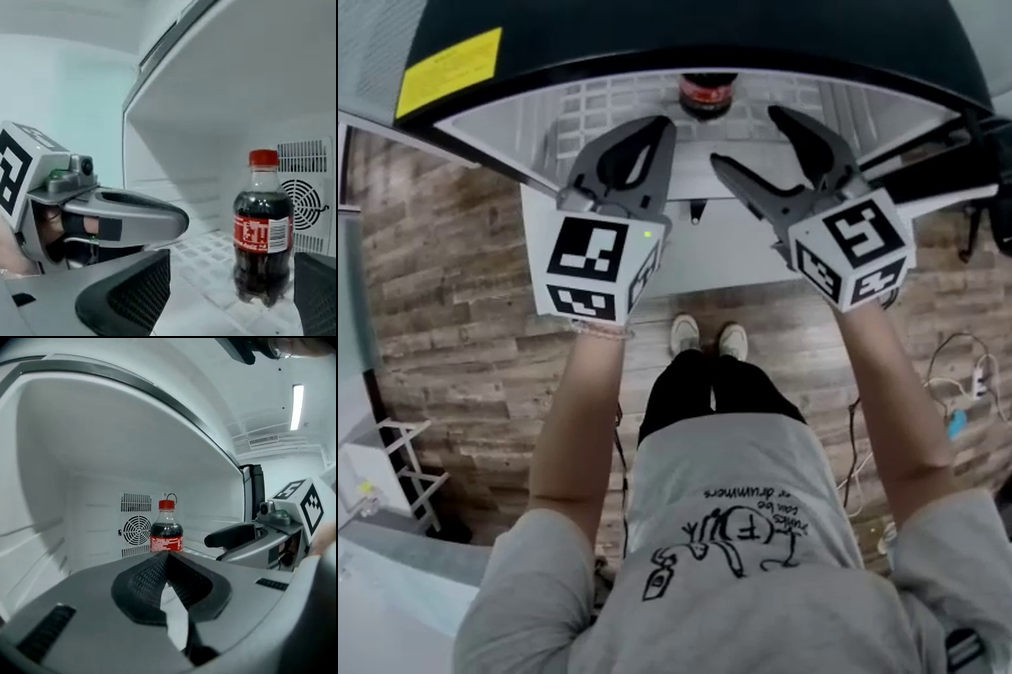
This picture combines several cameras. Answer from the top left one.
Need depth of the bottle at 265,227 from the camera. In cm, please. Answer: 12 cm
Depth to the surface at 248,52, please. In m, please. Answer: 0.10 m
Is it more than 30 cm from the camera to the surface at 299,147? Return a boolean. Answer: False
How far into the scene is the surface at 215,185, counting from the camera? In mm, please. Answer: 355 mm
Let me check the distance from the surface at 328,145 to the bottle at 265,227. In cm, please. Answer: 15 cm
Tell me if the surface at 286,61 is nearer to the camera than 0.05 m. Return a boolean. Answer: False
